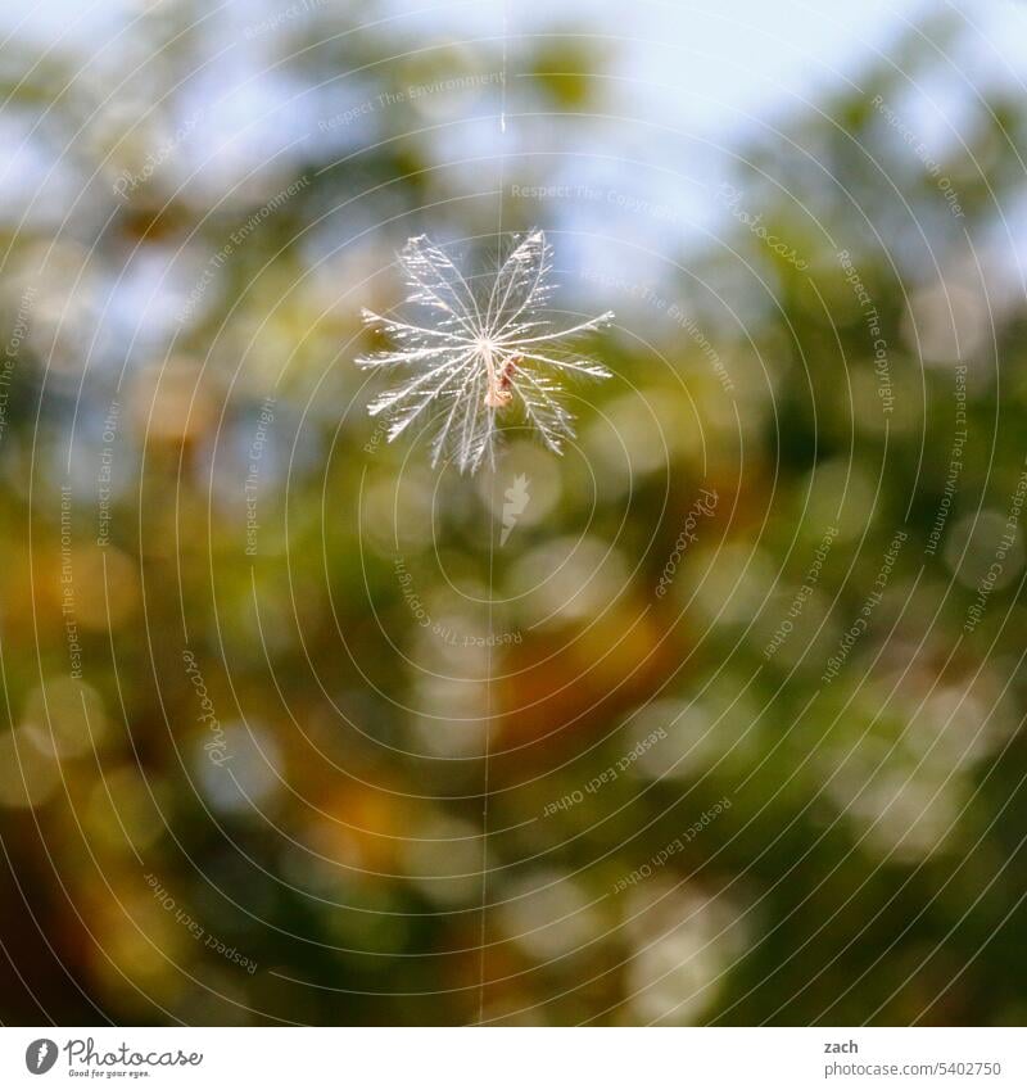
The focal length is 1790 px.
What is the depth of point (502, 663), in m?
0.17
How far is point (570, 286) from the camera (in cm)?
17.0
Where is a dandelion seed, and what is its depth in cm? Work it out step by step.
Location: (478, 353)
Edge pixels: (431, 461), (544, 235)
Apparent size = √((544 − 431)² + (461 − 235)²) = 253 px
True size ≈ 2.4 cm
Distance from the camera = focal length × true size / apparent size = 1790 × 2.4 / 253 = 17.0 cm
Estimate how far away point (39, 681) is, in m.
0.17
